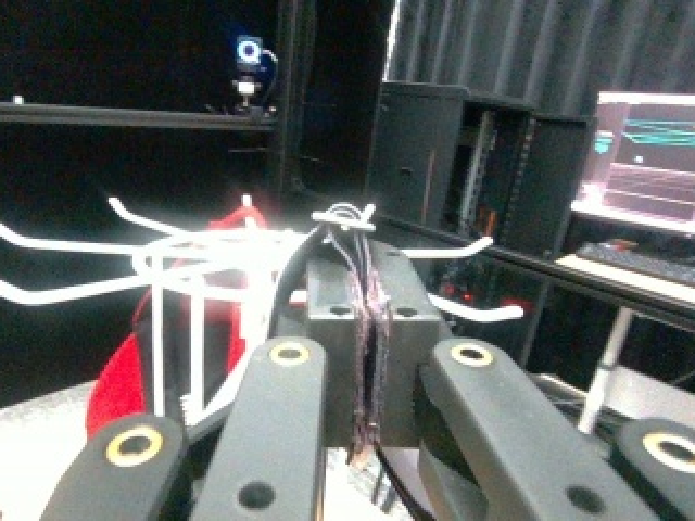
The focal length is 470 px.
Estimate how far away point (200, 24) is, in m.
1.35
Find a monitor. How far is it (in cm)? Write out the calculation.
Position in the image: (676, 166)
Edge pixels: (668, 231), (675, 96)
Apparent size = sqrt((675 - 668)**2 + (231 - 96)**2) = 135 px
Real size ~ 35.0 cm
Depth = focal length * real size / apparent size = 470 * 35.0 / 135 = 121.9 cm
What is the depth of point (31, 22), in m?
1.09
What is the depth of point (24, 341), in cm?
136.2
